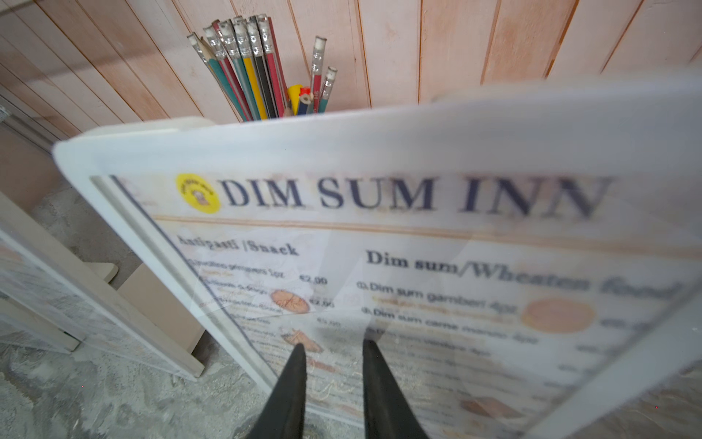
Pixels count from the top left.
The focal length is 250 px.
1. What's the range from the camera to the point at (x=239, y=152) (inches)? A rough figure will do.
2 inches.
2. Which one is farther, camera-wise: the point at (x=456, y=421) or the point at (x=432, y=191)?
The point at (x=456, y=421).
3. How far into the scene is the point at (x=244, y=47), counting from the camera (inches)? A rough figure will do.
7 inches.
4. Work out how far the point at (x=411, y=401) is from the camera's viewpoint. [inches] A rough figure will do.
5 inches.
